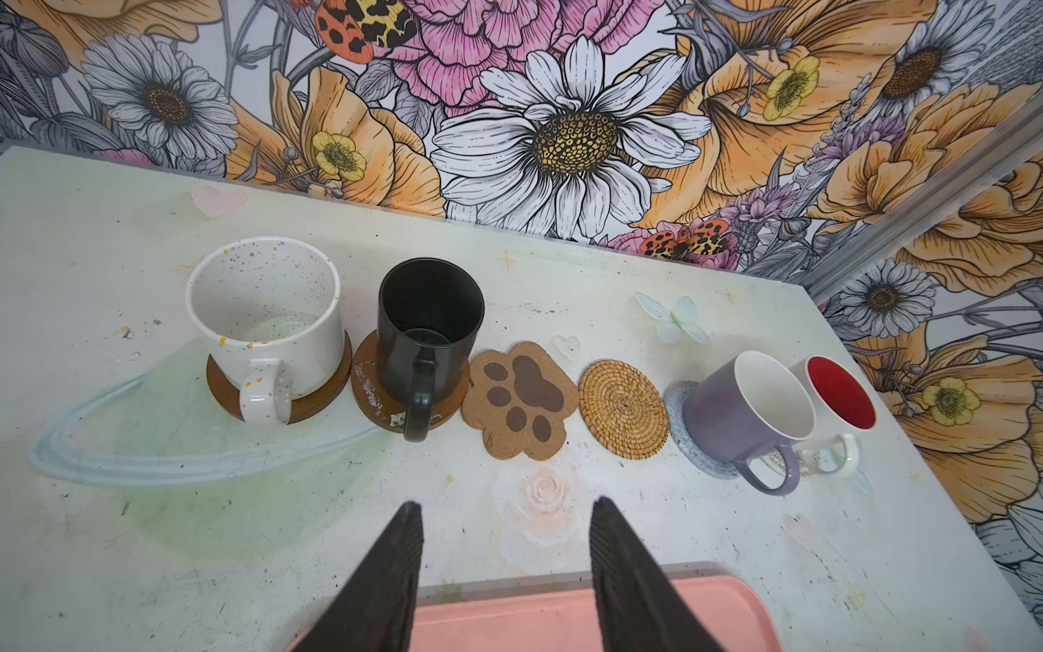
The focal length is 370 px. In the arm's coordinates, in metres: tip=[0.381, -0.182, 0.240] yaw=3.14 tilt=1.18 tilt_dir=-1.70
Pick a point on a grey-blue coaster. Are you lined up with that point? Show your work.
Grey-blue coaster: pixel (682, 388)
Going straight down, the gripper lands at: (413, 604)
Error right in the image ≈ 0.289 m
Error up in the image ≈ 0.198 m
Image right, in the arm's axes = (cos(yaw), sin(yaw)) = (cos(3.14), sin(3.14)) = (-1.000, 0.002)
Image up, in the arm's axes = (-sin(yaw), cos(yaw)) = (-0.002, -1.000)
Move = error right × image right + error up × image up = 0.289 × (-1.000, 0.002) + 0.198 × (-0.002, -1.000) = (-0.289, -0.197) m
New position = tip + move = (0.381, -0.182) + (-0.289, -0.197) = (0.092, -0.379) m
Length of the move = √((-0.289)² + (-0.197)²) = 0.350 m
Lined up (within 0.02 m)? 0.350 ≥ 0.02, so no
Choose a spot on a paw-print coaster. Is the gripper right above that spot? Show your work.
Paw-print coaster: pixel (523, 397)
Going straight down, the gripper lands at: (413, 604)
Error right in the image ≈ 0.084 m
Error up in the image ≈ 0.158 m
Image right, in the arm's axes = (cos(yaw), sin(yaw)) = (cos(3.14), sin(3.14)) = (-1.000, 0.002)
Image up, in the arm's axes = (-sin(yaw), cos(yaw)) = (-0.002, -1.000)
Move = error right × image right + error up × image up = 0.084 × (-1.000, 0.002) + 0.158 × (-0.002, -1.000) = (-0.084, -0.158) m
New position = tip + move = (0.381, -0.182) + (-0.084, -0.158) = (0.297, -0.340) m
Length of the move = √((-0.084)² + (-0.158)²) = 0.179 m
Lined up (within 0.02 m)? 0.179 ≥ 0.02, so no
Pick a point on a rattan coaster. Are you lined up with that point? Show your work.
Rattan coaster: pixel (621, 403)
Going straight down, the gripper lands at: (413, 604)
Error right in the image ≈ 0.199 m
Error up in the image ≈ 0.167 m
Image right, in the arm's axes = (cos(yaw), sin(yaw)) = (cos(3.14), sin(3.14)) = (-1.000, 0.002)
Image up, in the arm's axes = (-sin(yaw), cos(yaw)) = (-0.002, -1.000)
Move = error right × image right + error up × image up = 0.199 × (-1.000, 0.002) + 0.167 × (-0.002, -1.000) = (-0.199, -0.167) m
New position = tip + move = (0.381, -0.182) + (-0.199, -0.167) = (0.182, -0.349) m
Length of the move = √((-0.199)² + (-0.167)²) = 0.260 m
Lined up (within 0.02 m)? 0.260 ≥ 0.02, so no
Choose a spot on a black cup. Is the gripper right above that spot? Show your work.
Black cup: pixel (432, 304)
Going straight down, the gripper lands at: (413, 604)
Error right in the image ≈ -0.021 m, ignoring height (the point only appears right of the landing spot because of the viewpoint)
Error up in the image ≈ 0.199 m
Image right, in the arm's axes = (cos(yaw), sin(yaw)) = (cos(3.14), sin(3.14)) = (-1.000, 0.002)
Image up, in the arm's axes = (-sin(yaw), cos(yaw)) = (-0.002, -1.000)
Move = error right × image right + error up × image up = -0.021 × (-1.000, 0.002) + 0.199 × (-0.002, -1.000) = (0.021, -0.199) m
New position = tip + move = (0.381, -0.182) + (0.021, -0.199) = (0.402, -0.381) m
Length of the move = √(0.021² + (-0.199)²) = 0.200 m
Lined up (within 0.02 m)? 0.200 ≥ 0.02, so no
